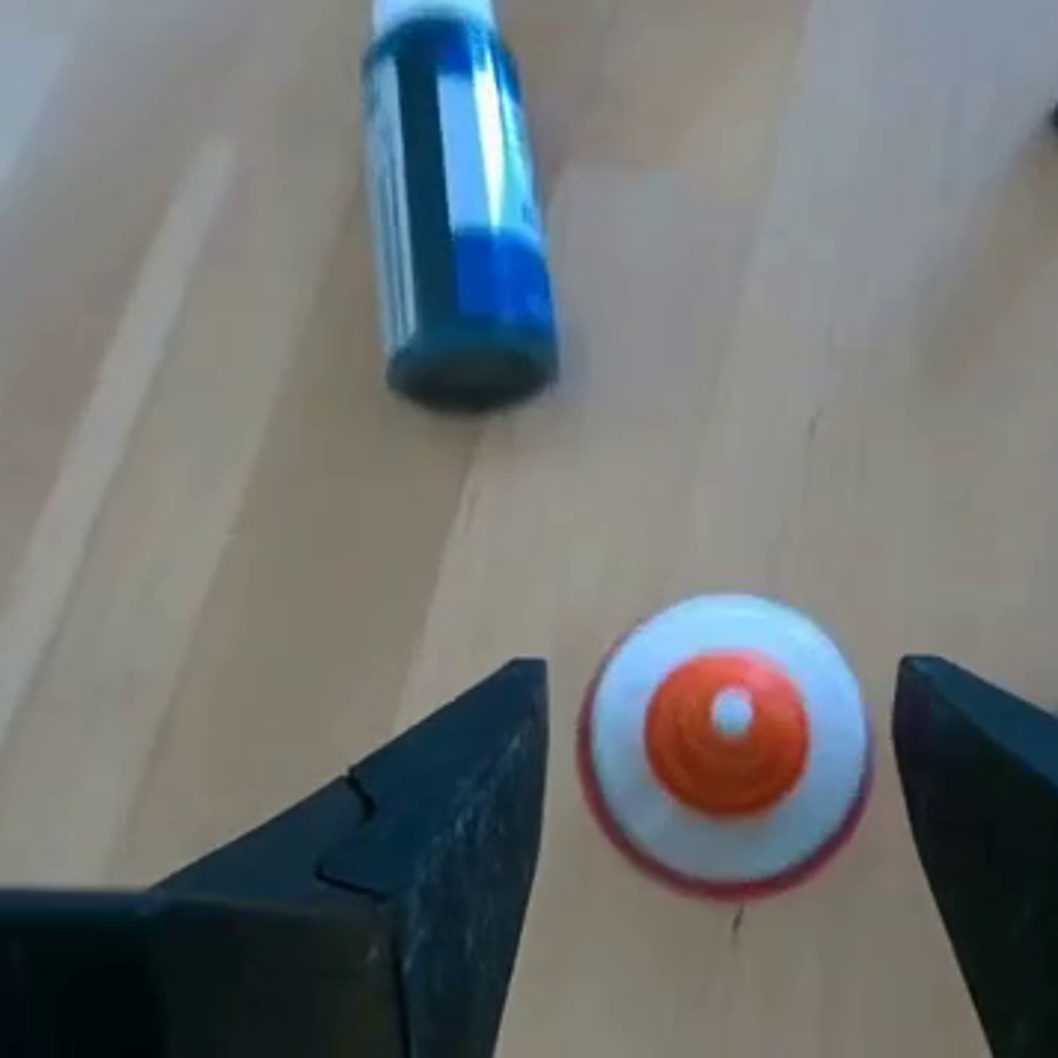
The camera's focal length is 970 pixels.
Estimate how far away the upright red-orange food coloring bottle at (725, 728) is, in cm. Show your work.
Physical size ~ 2.9 cm
Opposite edges: (725, 595), (725, 896)
Size in pixels = 896 - 595 = 301 px
Distance from the camera = focal length * physical size / size in pixels = 970 * 2.9 / 301 = 9.3 cm
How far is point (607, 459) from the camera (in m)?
0.20
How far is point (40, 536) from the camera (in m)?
0.21
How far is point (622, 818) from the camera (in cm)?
9.3
